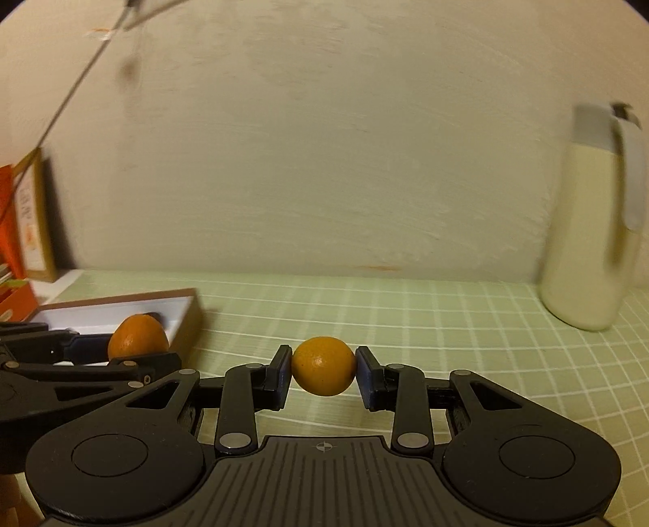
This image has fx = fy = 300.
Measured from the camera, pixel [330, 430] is 8.6 in away.
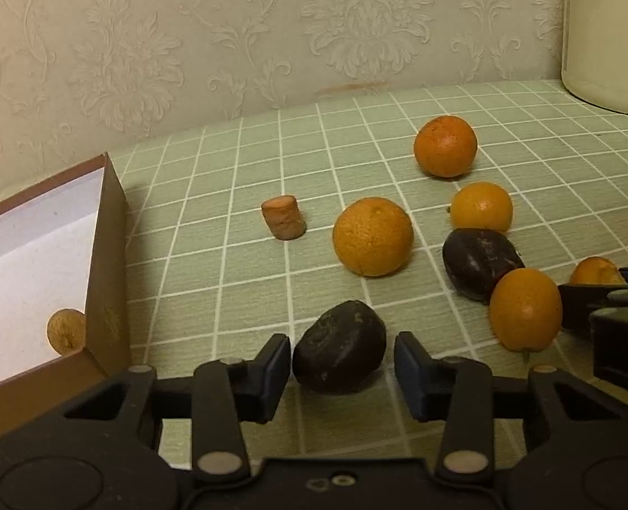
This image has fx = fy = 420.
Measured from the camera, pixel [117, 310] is 7.8 in away.
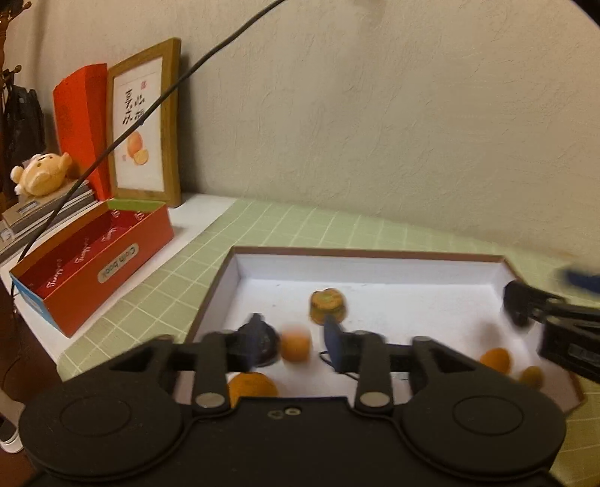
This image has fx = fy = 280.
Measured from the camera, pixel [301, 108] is 16.5 in away.
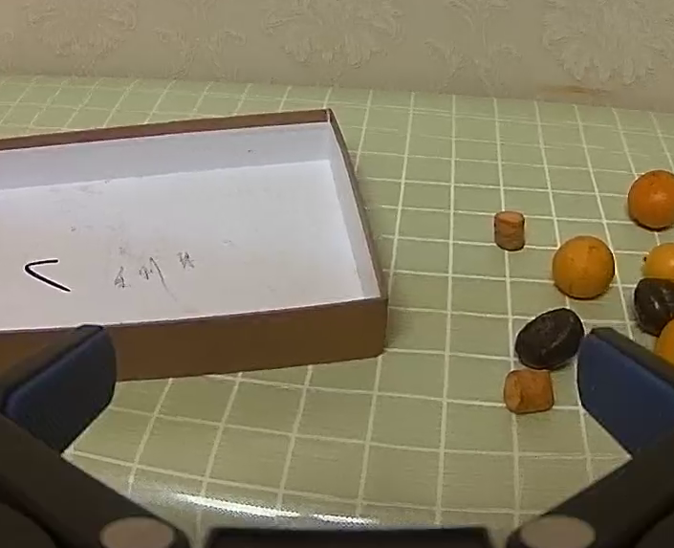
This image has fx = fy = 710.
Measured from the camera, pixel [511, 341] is 16.2 in away.
